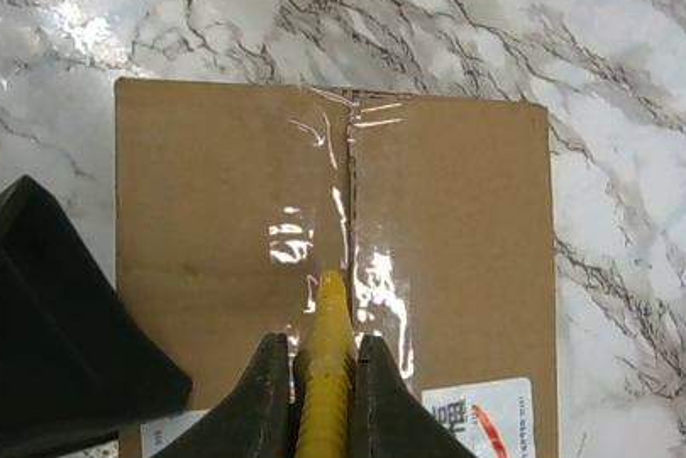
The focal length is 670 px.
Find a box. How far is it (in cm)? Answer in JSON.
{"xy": [254, 190], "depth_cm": 20.5}
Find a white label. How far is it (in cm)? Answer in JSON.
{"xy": [486, 416], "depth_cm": 22.5}
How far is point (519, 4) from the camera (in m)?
0.332
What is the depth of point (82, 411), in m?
0.162
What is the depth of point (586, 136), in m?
0.342
